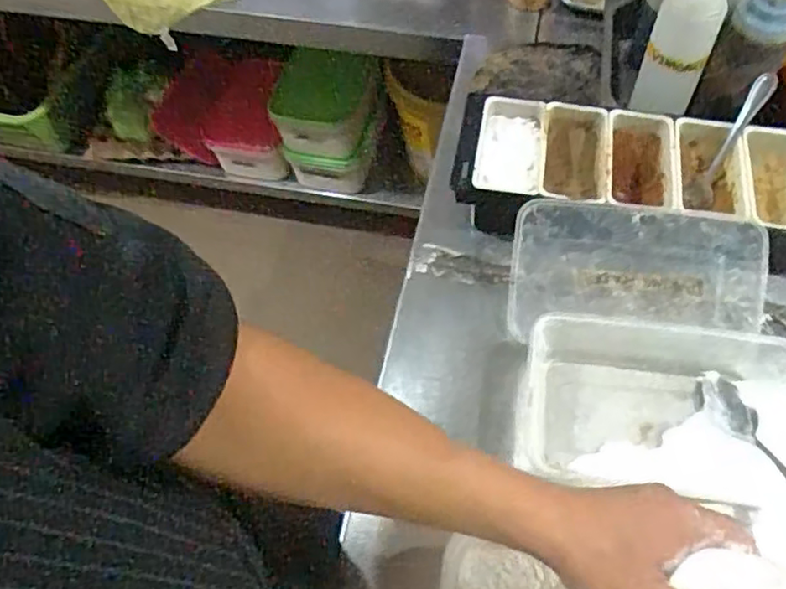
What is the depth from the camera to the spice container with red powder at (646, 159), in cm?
76.0
